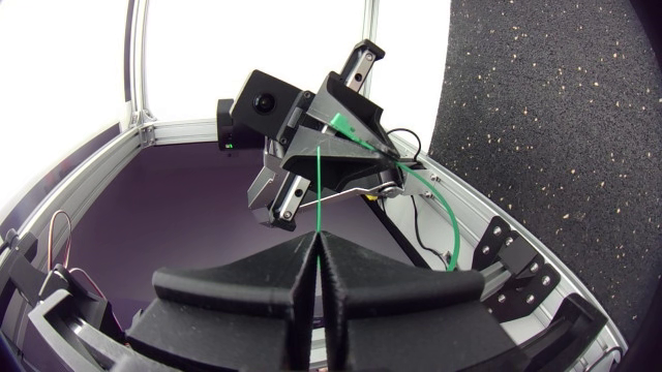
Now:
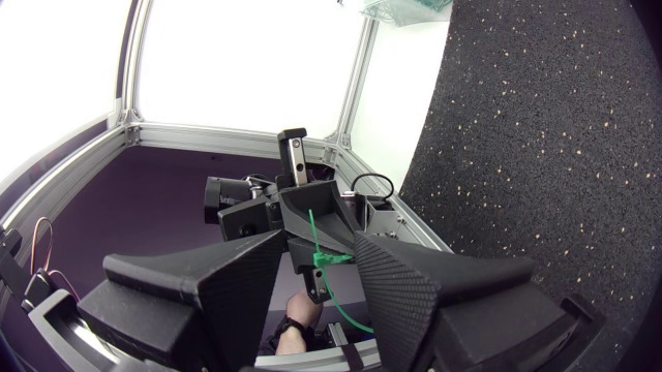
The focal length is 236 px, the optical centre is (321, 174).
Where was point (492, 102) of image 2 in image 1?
[507, 48]
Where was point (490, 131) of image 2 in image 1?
[510, 76]
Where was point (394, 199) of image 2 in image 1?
[424, 159]
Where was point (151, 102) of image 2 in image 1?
[161, 105]
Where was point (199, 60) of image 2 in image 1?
[205, 51]
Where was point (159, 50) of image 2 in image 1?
[163, 48]
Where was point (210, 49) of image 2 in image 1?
[215, 39]
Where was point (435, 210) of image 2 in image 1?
[468, 162]
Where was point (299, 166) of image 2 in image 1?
moved
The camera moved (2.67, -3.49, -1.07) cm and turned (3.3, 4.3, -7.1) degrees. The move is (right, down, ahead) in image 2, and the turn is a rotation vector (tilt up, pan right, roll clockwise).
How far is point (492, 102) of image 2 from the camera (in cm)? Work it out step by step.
In image 1: (507, 48)
Lens distortion: too large to triangulate
Estimated depth ≈ 28.8 cm
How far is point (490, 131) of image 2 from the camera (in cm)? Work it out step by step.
In image 1: (510, 76)
Lens distortion: too large to triangulate
Estimated depth ≈ 29.4 cm
